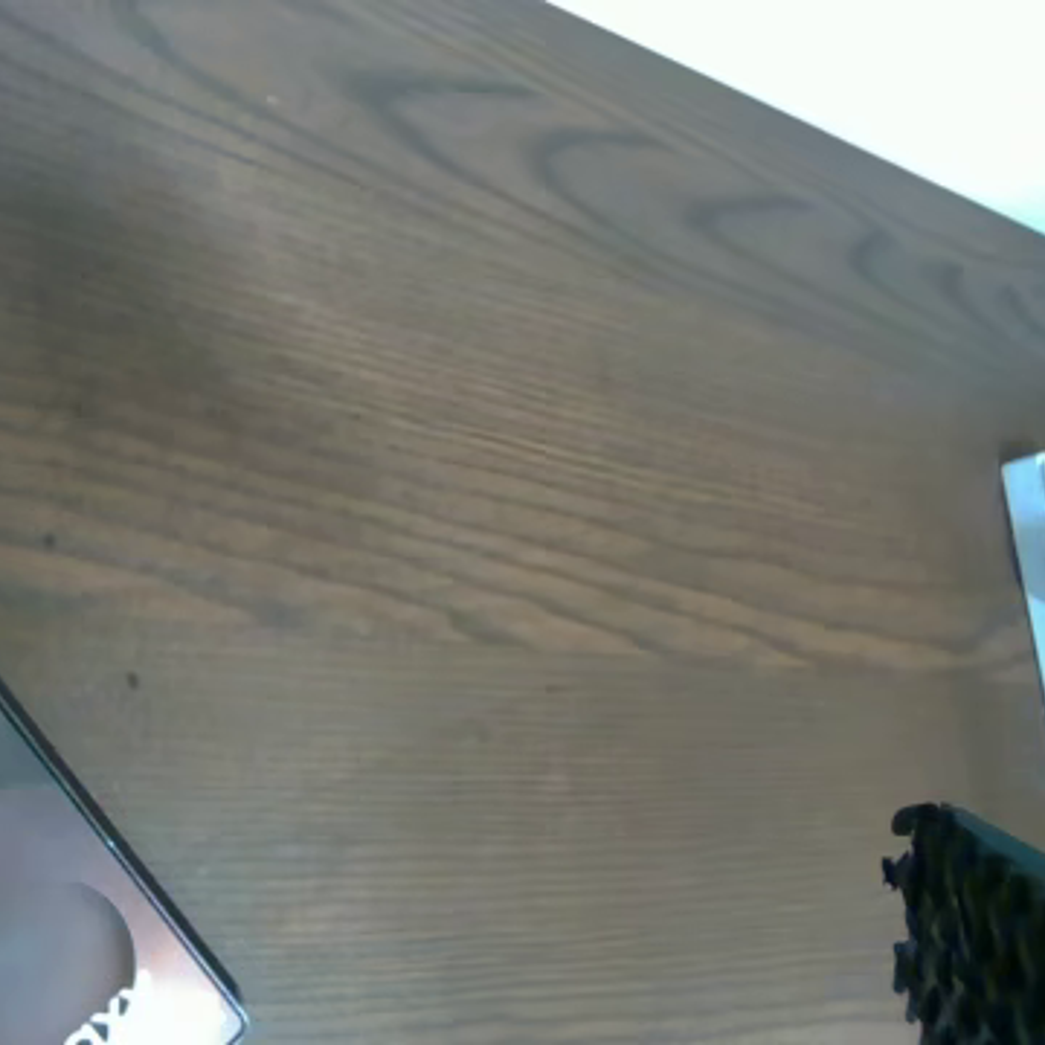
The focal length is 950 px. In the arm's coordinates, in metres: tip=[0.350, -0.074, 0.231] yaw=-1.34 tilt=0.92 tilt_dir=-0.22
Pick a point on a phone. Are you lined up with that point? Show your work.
Phone: pixel (88, 970)
Where the gripper would land if lowered straight down: (75, 852)
Gap right in the picture ≈ 0.008 m
Gap up in the picture ≈ -0.034 m
Picture right, in the arm's axes = (cos(yaw), sin(yaw)) = (cos(-1.34), sin(-1.34)) = (0.229, -0.973)
Picture up, in the arm's axes = (-sin(yaw), cos(yaw)) = (0.973, 0.229)
Move = gap right × picture right + gap up × picture up = 0.008 × (0.229, -0.973) + (-0.034) × (0.973, 0.229) = (-0.031, -0.016) m
Target = tip + move = (0.350, -0.074) + (-0.031, -0.016) = (0.319, -0.090) m
Length of the move = √((-0.031)² + (-0.016)²) = 0.035 m
Lined up (within 0.02 m)? 0.035 ≥ 0.02, so no
